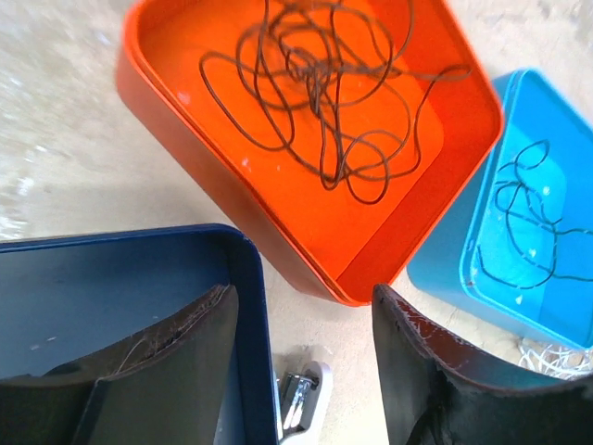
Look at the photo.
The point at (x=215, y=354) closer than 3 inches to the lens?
No.
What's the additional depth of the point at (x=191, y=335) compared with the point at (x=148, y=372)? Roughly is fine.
About 1 inch.
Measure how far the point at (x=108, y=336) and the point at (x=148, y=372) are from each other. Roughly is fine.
About 6 inches.
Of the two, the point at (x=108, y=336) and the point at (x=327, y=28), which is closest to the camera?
The point at (x=108, y=336).
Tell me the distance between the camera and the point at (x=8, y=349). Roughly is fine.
About 8 inches.
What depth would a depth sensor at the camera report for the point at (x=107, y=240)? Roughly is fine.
About 7 inches.
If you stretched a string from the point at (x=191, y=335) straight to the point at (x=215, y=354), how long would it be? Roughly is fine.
About 1 inch.
